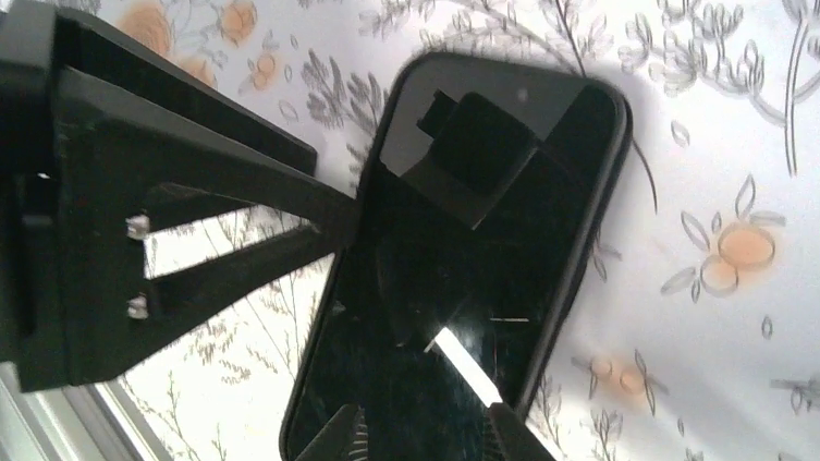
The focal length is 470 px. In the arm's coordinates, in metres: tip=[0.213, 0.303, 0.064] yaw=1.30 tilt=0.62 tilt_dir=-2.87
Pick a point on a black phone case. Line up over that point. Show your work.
Black phone case: pixel (573, 273)
Spot straight below the gripper: (485, 392)
Gap right in the picture ≈ 0.026 m
Gap up in the picture ≈ 0.034 m
Picture right, in the arm's axes = (cos(yaw), sin(yaw)) = (cos(1.30), sin(1.30)) = (0.267, 0.964)
Picture up, in the arm's axes = (-sin(yaw), cos(yaw)) = (-0.964, 0.267)
Move = gap right × picture right + gap up × picture up = 0.026 × (0.267, 0.964) + 0.034 × (-0.964, 0.267) = (-0.026, 0.034) m
Target = tip + move = (0.213, 0.303) + (-0.026, 0.034) = (0.187, 0.337) m
Length of the move = √((-0.026)² + 0.034²) = 0.043 m
Lined up already (within 0.02 m)? 0.043 ≥ 0.02, so no
